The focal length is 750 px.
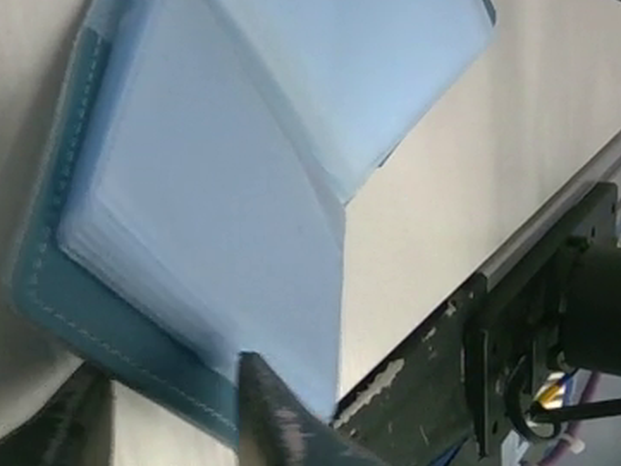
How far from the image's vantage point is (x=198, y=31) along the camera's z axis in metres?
0.153

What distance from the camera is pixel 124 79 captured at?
130 mm

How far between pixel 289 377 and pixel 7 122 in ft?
0.274

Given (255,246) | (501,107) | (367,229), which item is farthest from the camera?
(501,107)

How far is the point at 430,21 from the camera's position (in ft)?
0.689

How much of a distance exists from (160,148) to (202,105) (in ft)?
0.059

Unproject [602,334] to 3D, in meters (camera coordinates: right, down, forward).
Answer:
(0.132, 0.048, 0.367)

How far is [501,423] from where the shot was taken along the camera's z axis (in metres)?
0.357

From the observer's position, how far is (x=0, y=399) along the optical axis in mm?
132

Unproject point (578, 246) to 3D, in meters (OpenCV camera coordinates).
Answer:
(0.128, 0.008, 0.388)

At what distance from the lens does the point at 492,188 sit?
1.094ft

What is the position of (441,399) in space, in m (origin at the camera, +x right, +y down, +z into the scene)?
(0.052, 0.068, 0.311)

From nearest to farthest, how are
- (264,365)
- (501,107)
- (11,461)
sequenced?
1. (11,461)
2. (264,365)
3. (501,107)

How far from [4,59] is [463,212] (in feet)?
0.710

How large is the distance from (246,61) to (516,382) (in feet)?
0.791

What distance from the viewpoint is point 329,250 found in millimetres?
193

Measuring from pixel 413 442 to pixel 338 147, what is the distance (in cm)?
14.0

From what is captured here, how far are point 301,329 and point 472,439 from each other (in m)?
0.188

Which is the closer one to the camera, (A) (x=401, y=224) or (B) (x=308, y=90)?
(B) (x=308, y=90)

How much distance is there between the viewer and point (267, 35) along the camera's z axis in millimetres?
172

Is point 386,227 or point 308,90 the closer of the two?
point 308,90

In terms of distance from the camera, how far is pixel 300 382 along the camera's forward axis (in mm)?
174

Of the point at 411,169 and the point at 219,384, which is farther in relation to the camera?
the point at 411,169
